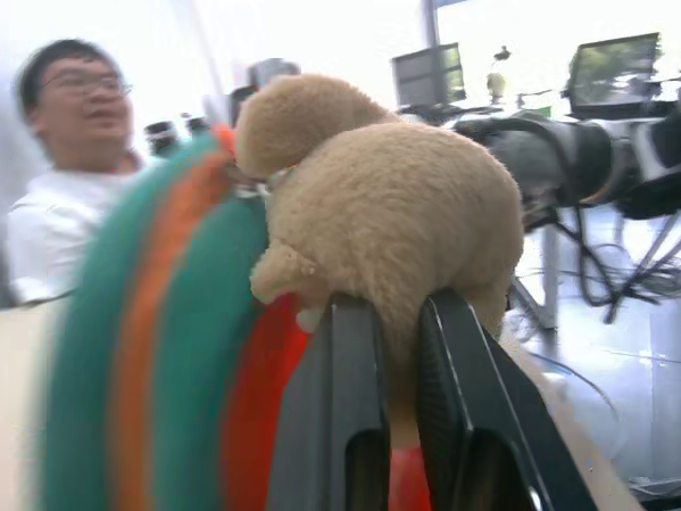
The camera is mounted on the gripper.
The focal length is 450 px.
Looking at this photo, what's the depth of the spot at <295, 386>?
6.5cm.
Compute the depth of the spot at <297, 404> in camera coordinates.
6.3cm.
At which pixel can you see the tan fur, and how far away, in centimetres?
<406, 200>, 8.5cm
